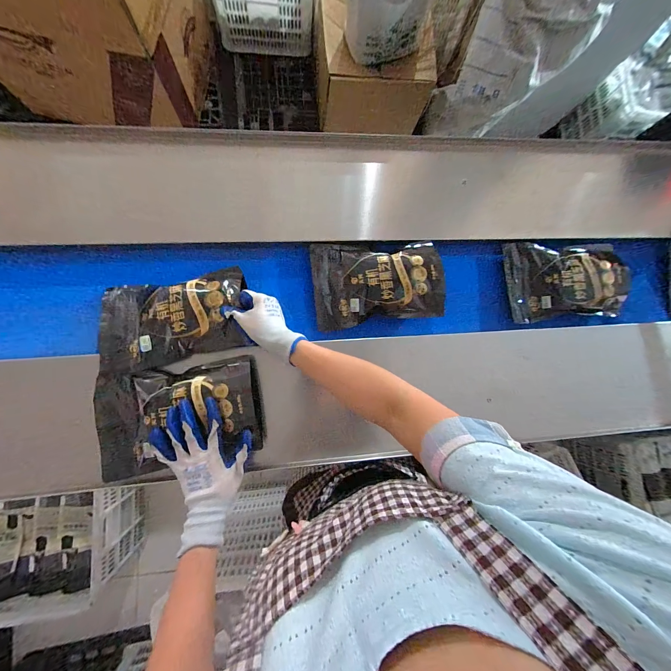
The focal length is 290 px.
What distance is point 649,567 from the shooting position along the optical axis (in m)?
0.148

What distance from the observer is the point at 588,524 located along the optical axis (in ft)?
0.571

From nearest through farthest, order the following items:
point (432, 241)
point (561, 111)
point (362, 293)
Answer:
point (362, 293), point (432, 241), point (561, 111)

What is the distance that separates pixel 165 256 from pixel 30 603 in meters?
1.211

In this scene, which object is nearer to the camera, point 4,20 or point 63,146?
point 63,146

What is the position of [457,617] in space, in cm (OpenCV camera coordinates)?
(6.9, 15.8, 16.2)

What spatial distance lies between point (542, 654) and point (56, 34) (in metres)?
1.619

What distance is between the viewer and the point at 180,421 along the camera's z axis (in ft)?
1.447

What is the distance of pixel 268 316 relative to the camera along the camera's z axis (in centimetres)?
45.7

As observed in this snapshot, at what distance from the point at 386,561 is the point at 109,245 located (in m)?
0.936

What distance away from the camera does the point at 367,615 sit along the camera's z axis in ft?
0.609

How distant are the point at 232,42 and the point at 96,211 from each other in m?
1.093

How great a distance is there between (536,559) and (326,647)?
0.144 metres

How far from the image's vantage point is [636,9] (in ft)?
3.394

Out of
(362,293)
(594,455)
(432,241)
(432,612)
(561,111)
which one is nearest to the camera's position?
(432,612)

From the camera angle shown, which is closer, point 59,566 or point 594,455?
point 59,566

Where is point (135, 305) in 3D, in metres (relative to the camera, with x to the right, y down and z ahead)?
(-0.369, -0.056, 0.531)

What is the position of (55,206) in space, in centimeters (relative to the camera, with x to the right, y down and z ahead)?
(-63.3, -29.1, 65.2)

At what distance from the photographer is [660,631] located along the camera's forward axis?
12.9cm

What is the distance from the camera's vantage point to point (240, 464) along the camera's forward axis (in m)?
0.455

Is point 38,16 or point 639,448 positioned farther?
point 639,448

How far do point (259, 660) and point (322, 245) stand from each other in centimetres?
57.0

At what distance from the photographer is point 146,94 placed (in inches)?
38.52
